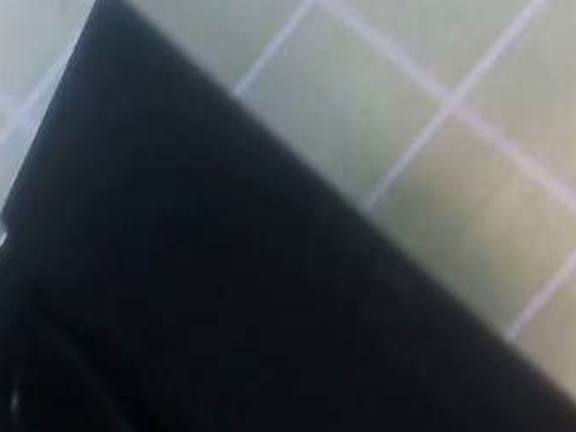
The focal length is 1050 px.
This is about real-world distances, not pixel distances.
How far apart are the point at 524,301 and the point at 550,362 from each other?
0.053 ft

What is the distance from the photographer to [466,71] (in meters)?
0.275

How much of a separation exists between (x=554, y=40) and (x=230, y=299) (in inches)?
4.27

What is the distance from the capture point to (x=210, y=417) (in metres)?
0.240

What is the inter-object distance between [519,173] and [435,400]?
0.078 metres

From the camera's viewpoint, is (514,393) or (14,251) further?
(14,251)

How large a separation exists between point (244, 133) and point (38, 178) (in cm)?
6.0

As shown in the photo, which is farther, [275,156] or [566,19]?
[566,19]

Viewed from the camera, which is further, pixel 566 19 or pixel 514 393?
pixel 566 19

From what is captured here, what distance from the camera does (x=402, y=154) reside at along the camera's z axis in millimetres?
276

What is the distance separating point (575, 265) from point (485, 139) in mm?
40

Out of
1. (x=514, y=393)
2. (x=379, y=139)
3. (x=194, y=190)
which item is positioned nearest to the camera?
(x=514, y=393)

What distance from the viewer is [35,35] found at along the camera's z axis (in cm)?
31.1

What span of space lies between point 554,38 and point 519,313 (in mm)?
71

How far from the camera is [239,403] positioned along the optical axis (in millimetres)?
236

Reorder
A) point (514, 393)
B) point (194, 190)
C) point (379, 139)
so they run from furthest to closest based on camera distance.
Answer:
point (379, 139) → point (194, 190) → point (514, 393)

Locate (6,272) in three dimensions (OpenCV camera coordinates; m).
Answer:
(-0.071, 0.014, 0.268)

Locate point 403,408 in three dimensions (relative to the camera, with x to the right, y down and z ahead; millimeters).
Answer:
(24, 40, 216)

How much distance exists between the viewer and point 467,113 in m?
0.273

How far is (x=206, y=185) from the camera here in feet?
0.782

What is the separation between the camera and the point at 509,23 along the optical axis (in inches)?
10.78

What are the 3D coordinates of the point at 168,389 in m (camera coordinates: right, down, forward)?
(-0.028, 0.041, 0.245)

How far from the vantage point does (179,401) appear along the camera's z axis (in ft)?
0.799
